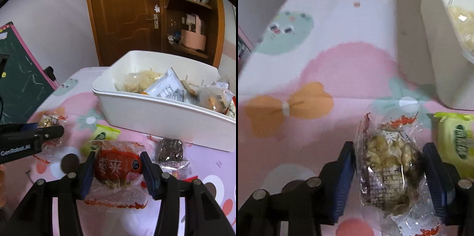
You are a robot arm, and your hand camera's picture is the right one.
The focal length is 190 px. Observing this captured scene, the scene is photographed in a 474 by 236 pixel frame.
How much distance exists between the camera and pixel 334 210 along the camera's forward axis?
7.0 cm

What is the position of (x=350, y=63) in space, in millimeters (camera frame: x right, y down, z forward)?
(-8, -69, 232)

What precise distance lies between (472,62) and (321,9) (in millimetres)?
277

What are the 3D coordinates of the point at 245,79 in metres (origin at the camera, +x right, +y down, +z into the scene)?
(-0.156, -0.048, 0.226)

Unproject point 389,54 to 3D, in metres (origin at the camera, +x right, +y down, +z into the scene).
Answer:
(0.043, -0.085, 0.239)

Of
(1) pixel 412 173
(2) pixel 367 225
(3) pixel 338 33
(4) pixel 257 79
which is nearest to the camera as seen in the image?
(1) pixel 412 173

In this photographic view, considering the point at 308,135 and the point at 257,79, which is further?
the point at 257,79

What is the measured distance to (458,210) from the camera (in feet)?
0.198

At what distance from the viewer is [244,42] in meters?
0.448

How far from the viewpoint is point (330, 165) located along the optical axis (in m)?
0.094

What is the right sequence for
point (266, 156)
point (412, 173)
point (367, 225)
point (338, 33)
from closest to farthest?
point (412, 173) → point (367, 225) → point (266, 156) → point (338, 33)

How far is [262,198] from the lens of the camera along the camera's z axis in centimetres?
7.0

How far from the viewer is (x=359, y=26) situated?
269 mm

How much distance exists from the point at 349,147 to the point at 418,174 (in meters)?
0.042

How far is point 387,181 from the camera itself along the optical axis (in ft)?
0.298

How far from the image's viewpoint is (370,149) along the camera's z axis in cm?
9.6

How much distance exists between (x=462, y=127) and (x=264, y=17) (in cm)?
123.5

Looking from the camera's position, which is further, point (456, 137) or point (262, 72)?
point (262, 72)

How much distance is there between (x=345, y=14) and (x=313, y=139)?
22.0cm

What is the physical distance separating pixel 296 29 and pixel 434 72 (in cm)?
22.2

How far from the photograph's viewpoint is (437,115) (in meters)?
0.189

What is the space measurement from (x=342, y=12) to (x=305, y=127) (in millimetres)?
216

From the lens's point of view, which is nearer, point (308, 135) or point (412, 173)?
point (412, 173)
